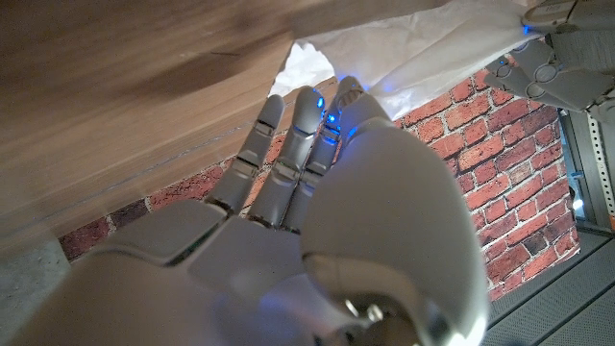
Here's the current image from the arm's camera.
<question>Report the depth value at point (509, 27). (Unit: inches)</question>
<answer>About 6.6 in.</answer>
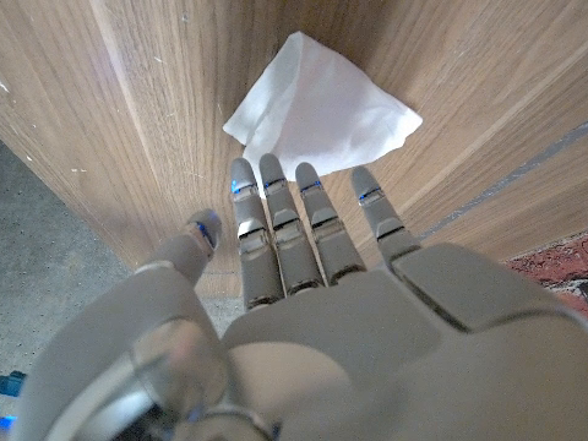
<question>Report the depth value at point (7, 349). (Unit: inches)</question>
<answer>About 20.9 in.</answer>
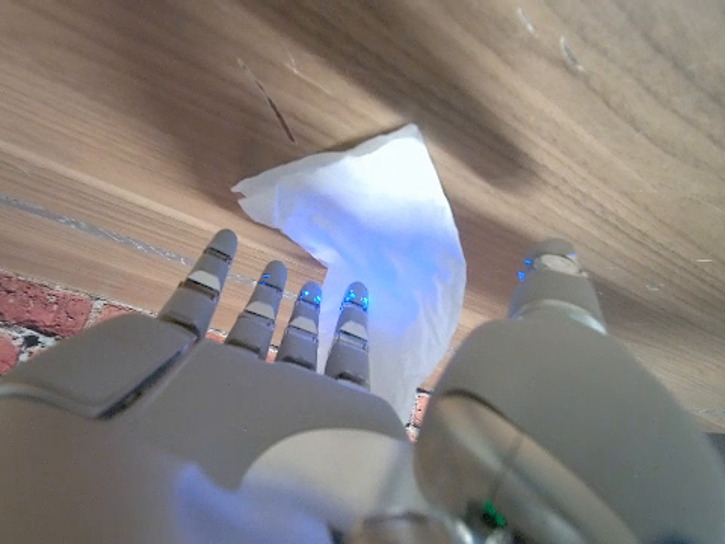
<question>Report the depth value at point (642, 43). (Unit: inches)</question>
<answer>About 4.0 in.</answer>
